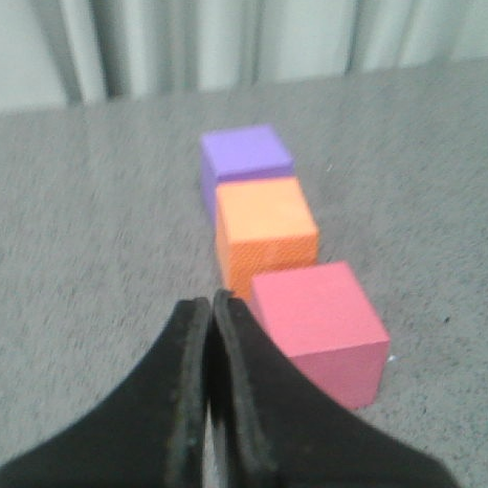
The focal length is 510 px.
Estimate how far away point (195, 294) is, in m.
0.370
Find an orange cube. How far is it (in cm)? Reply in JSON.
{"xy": [267, 231], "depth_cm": 33.2}
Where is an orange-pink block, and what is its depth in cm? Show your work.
Position in the image: (316, 312)
Edge pixels: (290, 271), (367, 404)
Apparent size = √((367 - 290)² + (404 - 271)²) = 154 px
Real size ≈ 8.6 cm
Distance from the camera = focal length × real size / apparent size = 510 × 8.6 / 154 = 28.5 cm
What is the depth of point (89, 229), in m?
0.432
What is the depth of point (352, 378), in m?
0.277
